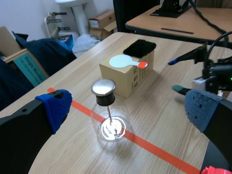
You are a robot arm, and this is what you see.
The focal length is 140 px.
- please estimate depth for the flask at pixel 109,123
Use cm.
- 31.9 cm.
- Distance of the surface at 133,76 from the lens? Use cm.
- 42.4 cm.
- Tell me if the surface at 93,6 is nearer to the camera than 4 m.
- Yes.
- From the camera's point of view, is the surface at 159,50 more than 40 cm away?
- Yes.
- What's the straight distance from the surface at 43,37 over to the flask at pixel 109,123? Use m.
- 1.996 m.
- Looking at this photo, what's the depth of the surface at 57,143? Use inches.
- 14.6 in.
